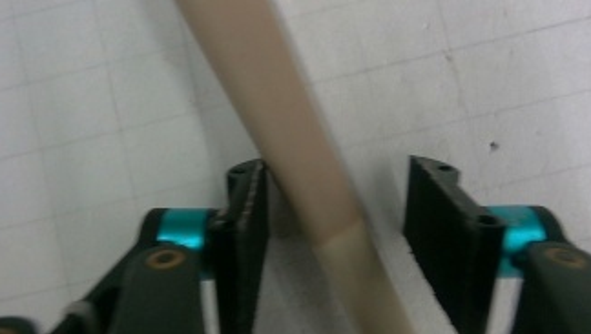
(1) How far does the camera sit from the wooden spoon near x=312, y=176? (in meters)
Solution: 0.104m
(2) Tell me how far into the scene the spot at x=398, y=240 sits, measured from the camera. (in meters)
Solution: 0.107m
(3) Is the spot at x=50, y=225 out past 0.083m from the camera?
Solution: yes
(4) How far does the camera sit from the spot at x=398, y=92? (in meters)
Solution: 0.110m
(5) Measure how far the spot at x=301, y=247 and the wooden spoon near x=312, y=176 are from each other. (in meters)
Solution: 0.021m
